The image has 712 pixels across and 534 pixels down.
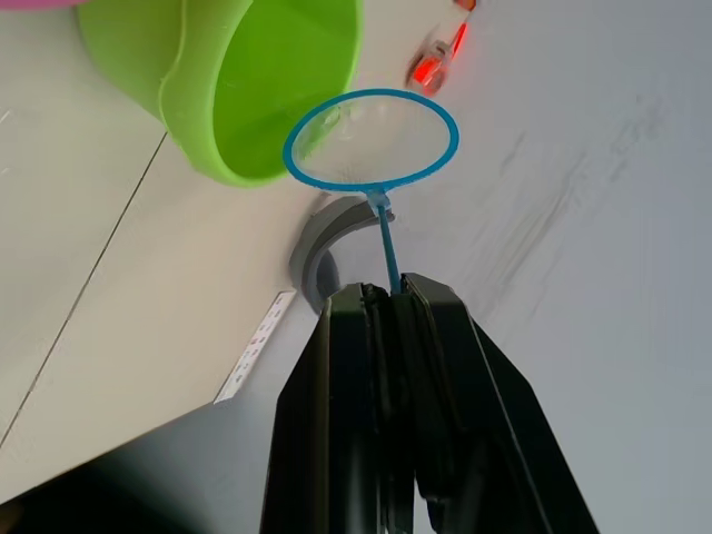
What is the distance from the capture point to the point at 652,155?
1.879ft

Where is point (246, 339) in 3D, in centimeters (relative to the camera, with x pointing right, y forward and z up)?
(-15.5, 61.1, -10.7)

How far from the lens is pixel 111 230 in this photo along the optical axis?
0.965 feet

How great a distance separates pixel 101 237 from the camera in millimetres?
290

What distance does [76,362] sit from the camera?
340 mm

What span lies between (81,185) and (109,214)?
0.034 meters

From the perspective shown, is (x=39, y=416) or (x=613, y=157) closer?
(x=39, y=416)

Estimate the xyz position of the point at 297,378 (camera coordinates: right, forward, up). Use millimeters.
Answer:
(-9, 66, -17)

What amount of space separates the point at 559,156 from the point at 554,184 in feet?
0.129

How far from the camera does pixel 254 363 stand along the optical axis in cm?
73.4

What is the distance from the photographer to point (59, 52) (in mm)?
198

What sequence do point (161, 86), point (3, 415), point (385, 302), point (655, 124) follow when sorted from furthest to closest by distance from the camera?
1. point (655, 124)
2. point (3, 415)
3. point (161, 86)
4. point (385, 302)

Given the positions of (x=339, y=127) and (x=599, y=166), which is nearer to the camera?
(x=339, y=127)

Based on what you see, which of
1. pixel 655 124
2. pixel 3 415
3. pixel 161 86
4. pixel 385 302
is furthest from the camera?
pixel 655 124

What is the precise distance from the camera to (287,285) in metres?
0.613

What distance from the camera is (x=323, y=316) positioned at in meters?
0.076

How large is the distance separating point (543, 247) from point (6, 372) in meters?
0.602

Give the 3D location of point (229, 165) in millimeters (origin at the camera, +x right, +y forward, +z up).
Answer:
(-58, 198, 45)

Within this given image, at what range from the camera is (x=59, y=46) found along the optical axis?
0.646ft

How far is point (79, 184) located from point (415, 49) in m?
0.429

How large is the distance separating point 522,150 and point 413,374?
2.046 ft
